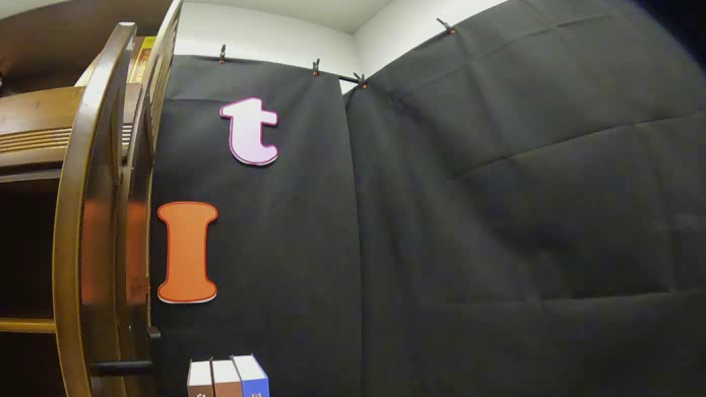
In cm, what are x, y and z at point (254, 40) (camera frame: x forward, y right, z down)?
(180.2, -53.2, -119.0)

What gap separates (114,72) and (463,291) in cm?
78.4

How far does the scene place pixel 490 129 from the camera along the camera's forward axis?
734 mm

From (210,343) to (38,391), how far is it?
0.53 meters

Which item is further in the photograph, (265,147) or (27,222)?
(265,147)

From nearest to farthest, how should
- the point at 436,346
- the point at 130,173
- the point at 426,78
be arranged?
the point at 130,173 → the point at 436,346 → the point at 426,78

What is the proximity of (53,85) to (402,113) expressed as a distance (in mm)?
1074

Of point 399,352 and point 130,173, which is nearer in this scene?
point 130,173

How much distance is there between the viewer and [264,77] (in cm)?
113.3

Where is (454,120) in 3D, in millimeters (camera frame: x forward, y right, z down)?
(836, 279, -248)

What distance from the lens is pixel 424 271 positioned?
84.6 centimetres

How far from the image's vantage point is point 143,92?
39.3 cm

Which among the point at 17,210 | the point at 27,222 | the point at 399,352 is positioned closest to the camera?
the point at 17,210

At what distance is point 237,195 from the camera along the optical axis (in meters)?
0.94

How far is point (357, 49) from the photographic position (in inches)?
85.80

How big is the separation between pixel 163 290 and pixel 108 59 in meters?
0.85

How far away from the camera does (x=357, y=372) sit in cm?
91.5

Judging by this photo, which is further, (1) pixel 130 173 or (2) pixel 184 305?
(2) pixel 184 305

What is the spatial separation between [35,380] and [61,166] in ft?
2.11

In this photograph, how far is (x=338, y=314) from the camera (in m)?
0.96

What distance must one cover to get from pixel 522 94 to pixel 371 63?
61.30 inches

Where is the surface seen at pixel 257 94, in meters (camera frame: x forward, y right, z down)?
(1.089, -0.314, -0.438)

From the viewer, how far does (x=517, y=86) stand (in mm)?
668
